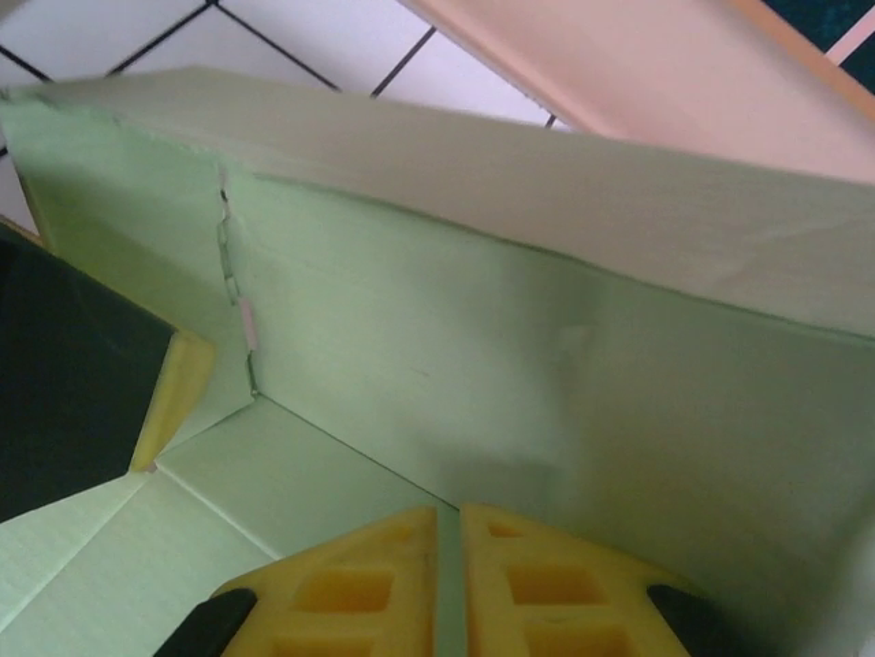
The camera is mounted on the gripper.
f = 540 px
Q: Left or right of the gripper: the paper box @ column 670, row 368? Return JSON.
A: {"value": "right"}
